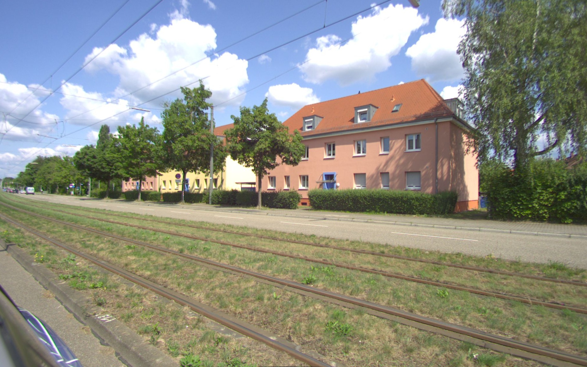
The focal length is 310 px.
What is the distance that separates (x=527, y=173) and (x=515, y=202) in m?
1.53

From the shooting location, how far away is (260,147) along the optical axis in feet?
79.1

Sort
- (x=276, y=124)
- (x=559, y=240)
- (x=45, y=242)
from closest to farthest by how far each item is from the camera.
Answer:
(x=45, y=242), (x=559, y=240), (x=276, y=124)

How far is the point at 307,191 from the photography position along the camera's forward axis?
29850mm

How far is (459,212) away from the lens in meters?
23.1

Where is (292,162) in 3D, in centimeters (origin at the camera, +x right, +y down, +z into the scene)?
(29, -167, 2625)

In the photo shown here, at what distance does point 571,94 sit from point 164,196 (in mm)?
41238

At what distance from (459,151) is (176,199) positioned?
32.1m

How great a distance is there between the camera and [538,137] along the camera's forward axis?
1452cm

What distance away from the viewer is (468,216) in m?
20.0

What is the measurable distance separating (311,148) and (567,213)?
63.2ft

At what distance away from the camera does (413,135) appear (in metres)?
23.5

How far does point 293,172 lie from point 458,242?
22.2 meters

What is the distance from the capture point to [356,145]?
87.9 ft

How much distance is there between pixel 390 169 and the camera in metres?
24.3

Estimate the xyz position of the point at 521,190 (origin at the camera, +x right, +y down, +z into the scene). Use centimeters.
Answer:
(1176, 42, 1544)

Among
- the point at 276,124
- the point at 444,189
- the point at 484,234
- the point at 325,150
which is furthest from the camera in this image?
the point at 325,150

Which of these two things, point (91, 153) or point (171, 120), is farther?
point (91, 153)

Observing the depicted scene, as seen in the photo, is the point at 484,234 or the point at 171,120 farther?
the point at 171,120

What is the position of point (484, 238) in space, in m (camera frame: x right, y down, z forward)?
(7.00, 1.95, 10.92)

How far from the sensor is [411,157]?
2320cm

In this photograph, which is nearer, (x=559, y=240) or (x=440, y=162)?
(x=559, y=240)

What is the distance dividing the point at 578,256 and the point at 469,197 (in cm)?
1977
